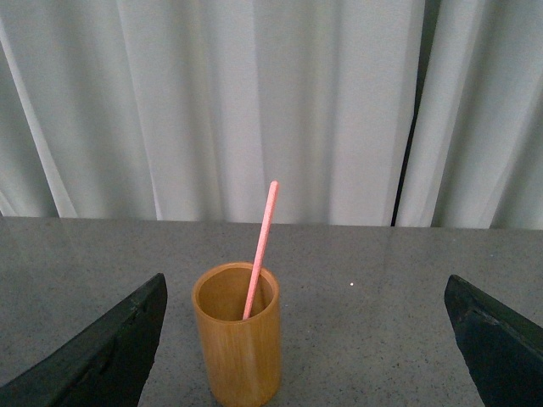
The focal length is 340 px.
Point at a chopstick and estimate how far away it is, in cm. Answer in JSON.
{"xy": [259, 250], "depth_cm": 33.0}
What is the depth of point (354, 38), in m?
0.482
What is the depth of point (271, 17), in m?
0.464
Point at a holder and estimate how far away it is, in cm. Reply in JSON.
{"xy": [238, 338], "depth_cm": 28.8}
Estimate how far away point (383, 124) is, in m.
0.539
